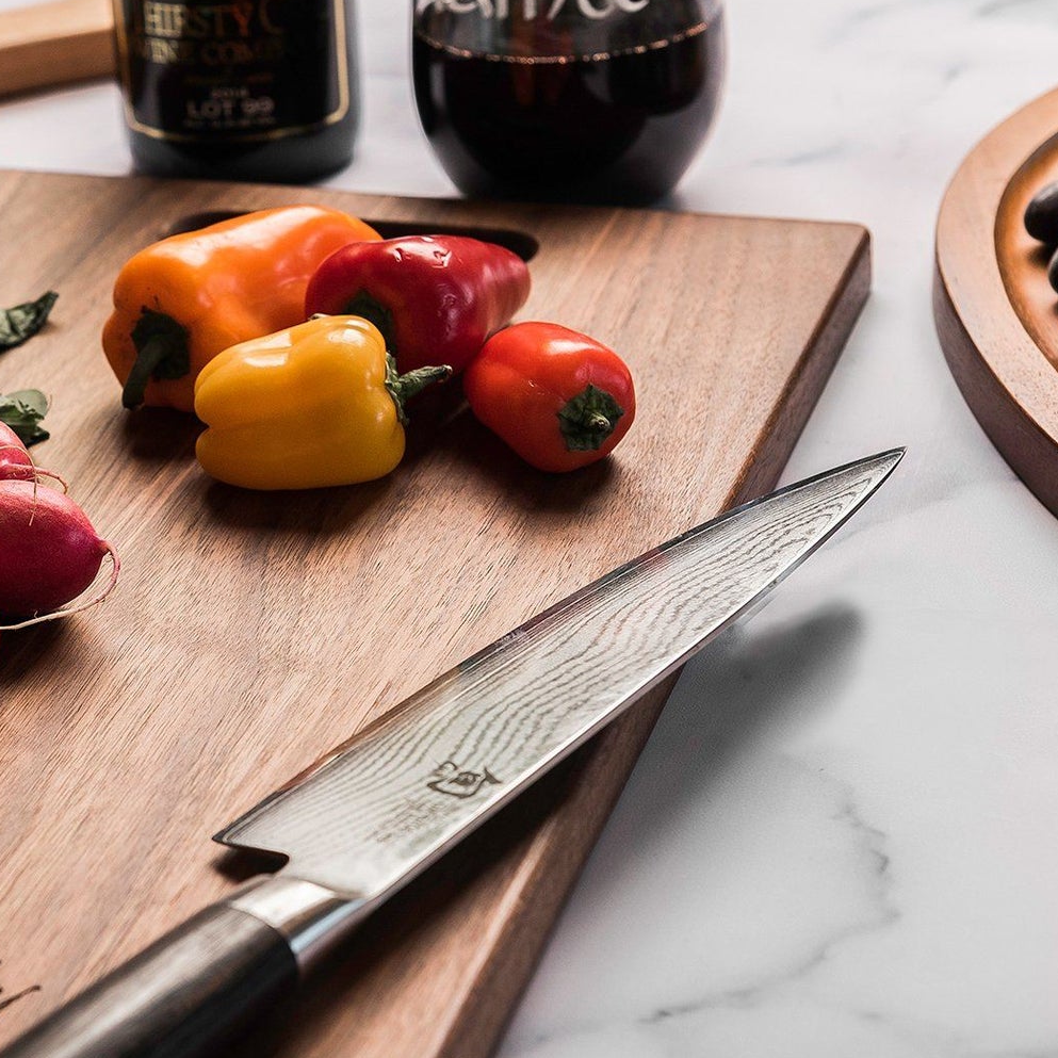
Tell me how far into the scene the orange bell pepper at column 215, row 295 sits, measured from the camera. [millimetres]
756 mm
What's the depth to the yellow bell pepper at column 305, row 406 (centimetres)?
70.6 cm
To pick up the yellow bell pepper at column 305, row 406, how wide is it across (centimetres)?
4.0 cm
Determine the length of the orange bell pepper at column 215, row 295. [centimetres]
7.3 cm
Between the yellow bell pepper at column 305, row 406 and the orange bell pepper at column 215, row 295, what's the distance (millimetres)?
62 mm
